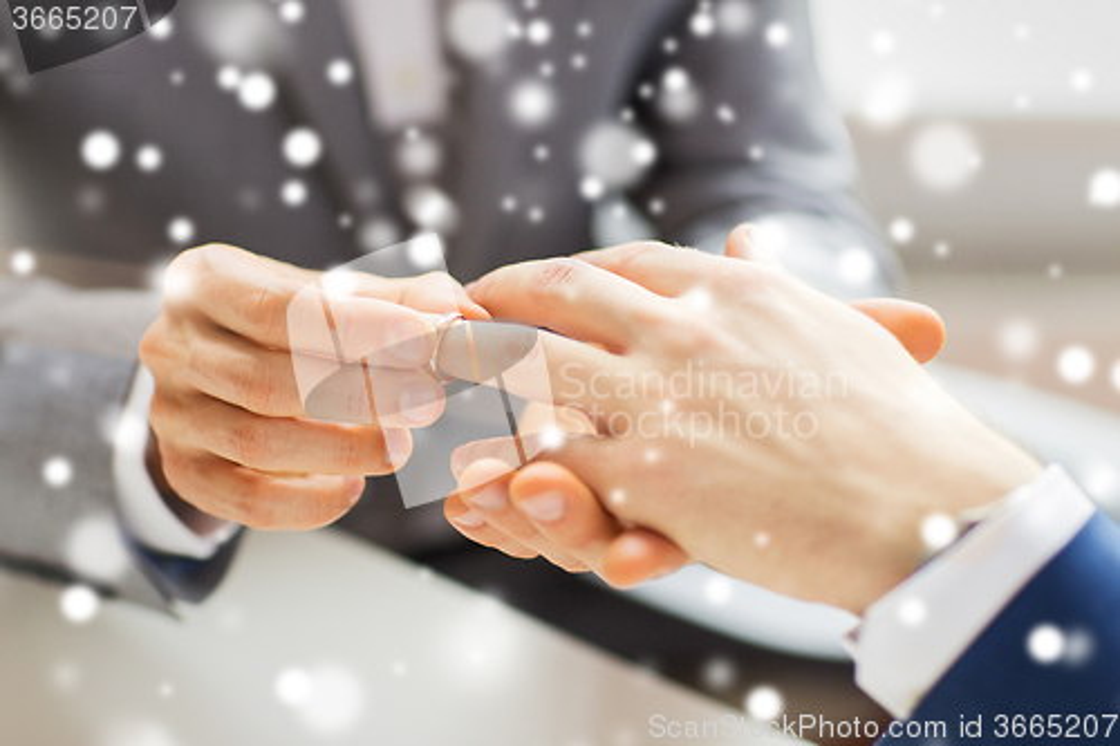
[request] Is the white shirt cuff seen at (962, 592) out past 9 centimetres from the camera?
[a] Yes [b] No
[reply] [a] Yes
[request] What's the as-the-crow-flies distance from the surface at (706, 301) to the white shirt cuff seen at (962, 592)?
[a] 24.8 centimetres [b] 11.6 centimetres
[reply] [b] 11.6 centimetres
[request] Estimate the camera's range to the wedding ring seen at (440, 346).
[a] 14.5 centimetres [b] 8.5 centimetres [c] 24.7 centimetres
[reply] [c] 24.7 centimetres
